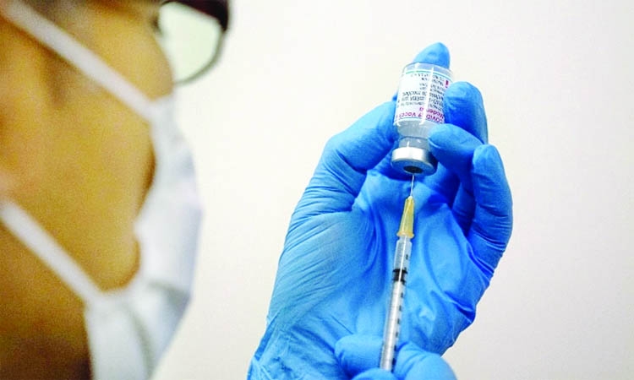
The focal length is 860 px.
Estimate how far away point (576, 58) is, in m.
0.462
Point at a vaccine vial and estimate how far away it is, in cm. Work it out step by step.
Position in the image: (418, 116)
Endpoints: (410, 174), (427, 63)
Apparent span = √((427 - 410)² + (174 - 63)²) = 112 px
Real span ≈ 4.8 cm
Distance = focal length · real span / apparent span = 860 · 4.8 / 112 = 36.9 cm
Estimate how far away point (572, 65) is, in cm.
46.1
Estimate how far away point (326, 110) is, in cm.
46.0
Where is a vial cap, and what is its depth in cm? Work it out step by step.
Position in the image: (413, 160)
Endpoints: (392, 156), (435, 165)
Apparent span = √((435 - 392)² + (165 - 156)²) = 44 px
Real span ≈ 1.9 cm
Distance = focal length · real span / apparent span = 860 · 1.9 / 44 = 37.1 cm
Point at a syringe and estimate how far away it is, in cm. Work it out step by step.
Position in the image: (399, 284)
Endpoints: (387, 370), (412, 176)
Apparent span = √((412 - 387)² + (370 - 176)²) = 196 px
Real span ≈ 8.6 cm
Distance = focal length · real span / apparent span = 860 · 8.6 / 196 = 37.7 cm
